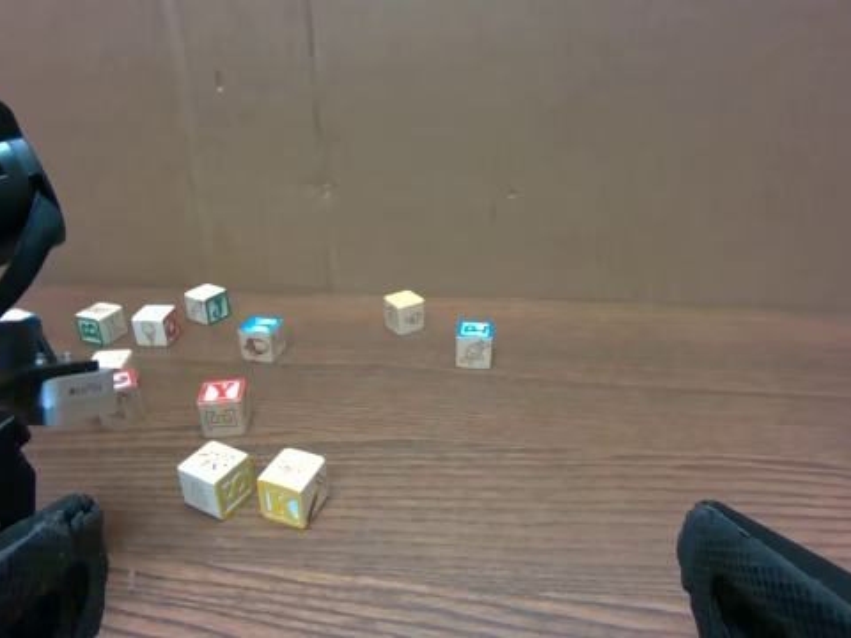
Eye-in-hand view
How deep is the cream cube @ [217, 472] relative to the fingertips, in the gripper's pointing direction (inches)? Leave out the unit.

7.7

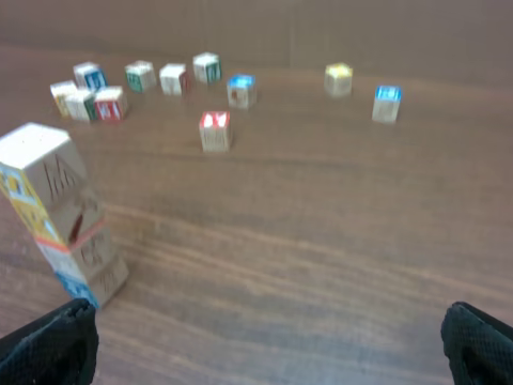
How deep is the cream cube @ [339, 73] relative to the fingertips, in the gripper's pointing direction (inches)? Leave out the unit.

16.4

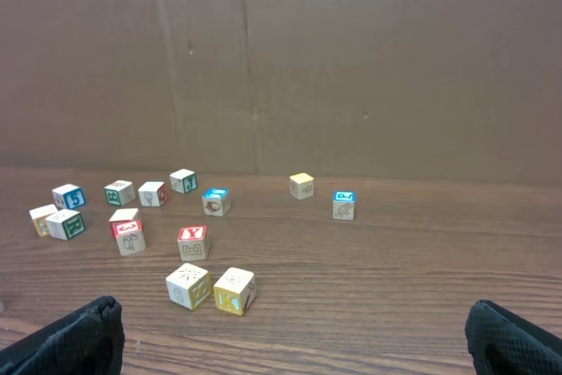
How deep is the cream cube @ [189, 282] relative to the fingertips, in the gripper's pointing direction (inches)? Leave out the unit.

7.6

